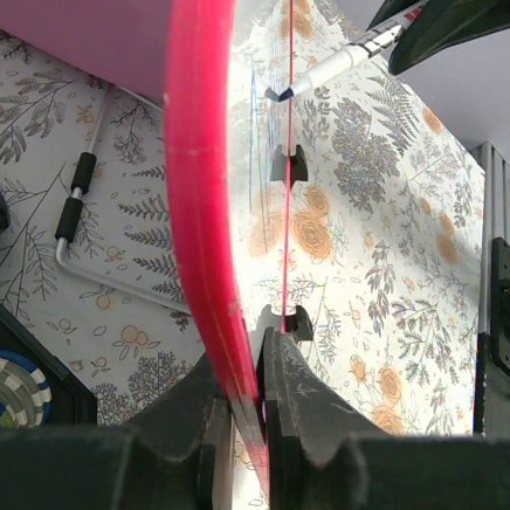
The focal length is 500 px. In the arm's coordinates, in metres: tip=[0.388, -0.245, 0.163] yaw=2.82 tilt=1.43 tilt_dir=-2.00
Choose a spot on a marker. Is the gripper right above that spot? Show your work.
Marker: at (383, 35)
Spot straight below the gripper: (86, 436)
Offset right in the image ≈ 0.038 m
Offset up in the image ≈ 0.137 m
Image right, in the arm's axes = (cos(yaw), sin(yaw)) = (cos(2.82), sin(2.82)) = (-0.949, 0.316)
Image up, in the arm's axes = (-sin(yaw), cos(yaw)) = (-0.316, -0.949)
Move = offset right × image right + offset up × image up = 0.038 × (-0.949, 0.316) + 0.137 × (-0.316, -0.949) = (-0.079, -0.118) m
Target = tip + move = (0.388, -0.245) + (-0.079, -0.118) = (0.309, -0.363) m
Distance to move = √((-0.079)² + (-0.118)²) = 0.142 m
Lined up (within 0.02 m)? 0.142 ≥ 0.02, so no
